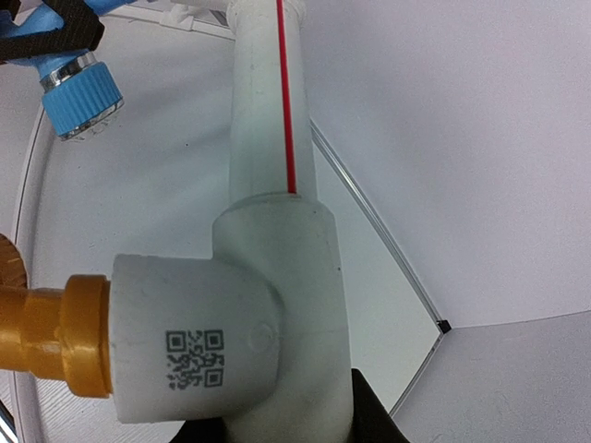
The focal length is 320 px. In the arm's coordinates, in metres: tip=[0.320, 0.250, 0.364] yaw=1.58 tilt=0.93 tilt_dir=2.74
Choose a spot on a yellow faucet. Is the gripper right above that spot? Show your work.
Yellow faucet: at (55, 341)
Where the gripper would land: (295, 381)
Error right in the picture ≈ -0.067 m
Error up in the picture ≈ 0.010 m
Picture right, in the arm's axes = (cos(yaw), sin(yaw)) = (cos(1.58), sin(1.58)) = (-0.009, 1.000)
Picture up, in the arm's axes = (-sin(yaw), cos(yaw)) = (-1.000, -0.009)
Move = error right × picture right + error up × picture up = -0.067 × (-0.009, 1.000) + 0.010 × (-1.000, -0.009) = (-0.009, -0.067) m
Goal = tip + move = (0.320, 0.250) + (-0.009, -0.067) = (0.311, 0.183) m
Length of the move = √((-0.009)² + (-0.067)²) = 0.068 m
Lined up (within 0.02 m)? 0.068 ≥ 0.02, so no
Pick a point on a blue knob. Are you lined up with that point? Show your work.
Blue knob: at (81, 88)
Where the gripper would land: (295, 381)
Error right in the picture ≈ -0.094 m
Error up in the picture ≈ 0.112 m
Picture right, in the arm's axes = (cos(yaw), sin(yaw)) = (cos(1.58), sin(1.58)) = (-0.009, 1.000)
Picture up, in the arm's axes = (-sin(yaw), cos(yaw)) = (-1.000, -0.009)
Move = error right × picture right + error up × picture up = -0.094 × (-0.009, 1.000) + 0.112 × (-1.000, -0.009) = (-0.111, -0.095) m
Goal = tip + move = (0.320, 0.250) + (-0.111, -0.095) = (0.209, 0.155) m
Length of the move = √((-0.111)² + (-0.095)²) = 0.146 m
Lined up (within 0.02 m)? 0.146 ≥ 0.02, so no
